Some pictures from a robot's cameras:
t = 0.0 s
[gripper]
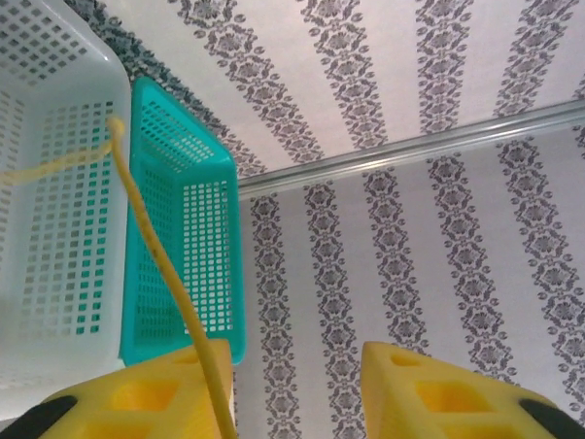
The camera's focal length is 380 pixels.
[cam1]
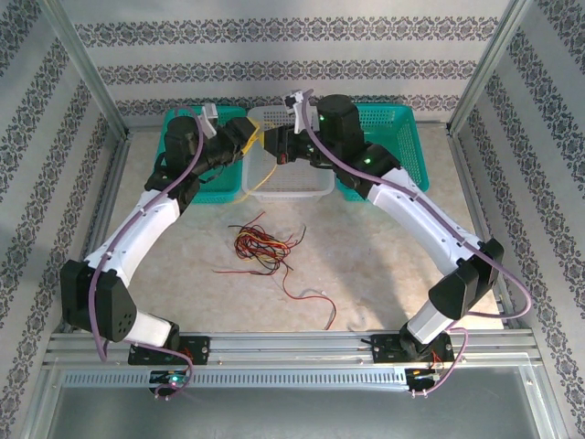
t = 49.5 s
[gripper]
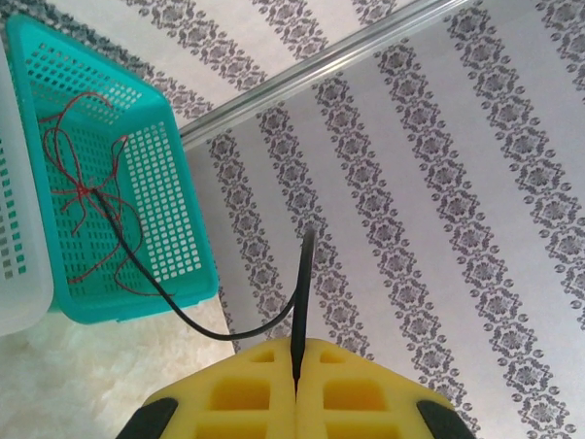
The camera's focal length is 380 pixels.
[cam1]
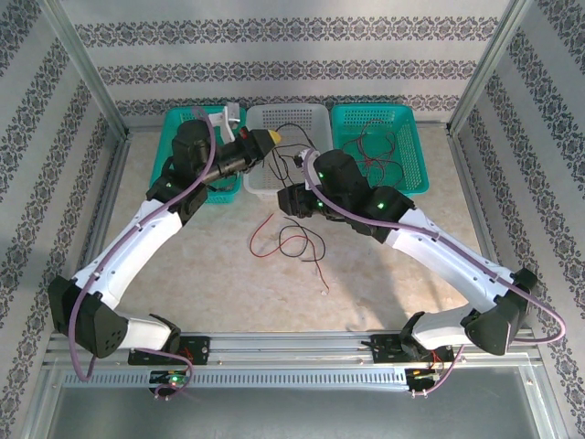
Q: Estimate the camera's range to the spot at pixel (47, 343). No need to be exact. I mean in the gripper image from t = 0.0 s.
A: ~342 mm
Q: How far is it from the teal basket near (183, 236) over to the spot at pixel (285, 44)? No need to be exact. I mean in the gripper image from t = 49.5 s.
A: ~391 mm
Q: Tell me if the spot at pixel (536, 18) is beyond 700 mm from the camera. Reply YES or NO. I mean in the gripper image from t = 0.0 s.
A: NO
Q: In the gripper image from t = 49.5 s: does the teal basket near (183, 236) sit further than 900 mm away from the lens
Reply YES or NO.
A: NO
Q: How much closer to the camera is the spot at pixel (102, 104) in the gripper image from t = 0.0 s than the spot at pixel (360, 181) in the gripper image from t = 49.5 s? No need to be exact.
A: 320 mm
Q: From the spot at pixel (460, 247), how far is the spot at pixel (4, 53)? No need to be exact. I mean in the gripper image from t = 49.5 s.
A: ~682 mm
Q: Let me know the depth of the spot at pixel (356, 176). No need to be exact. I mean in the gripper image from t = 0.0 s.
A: ~835 mm
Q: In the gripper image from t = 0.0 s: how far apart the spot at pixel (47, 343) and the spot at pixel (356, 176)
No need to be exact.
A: ~644 mm
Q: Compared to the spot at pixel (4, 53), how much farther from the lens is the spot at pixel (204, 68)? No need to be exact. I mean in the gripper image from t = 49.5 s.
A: ~308 mm
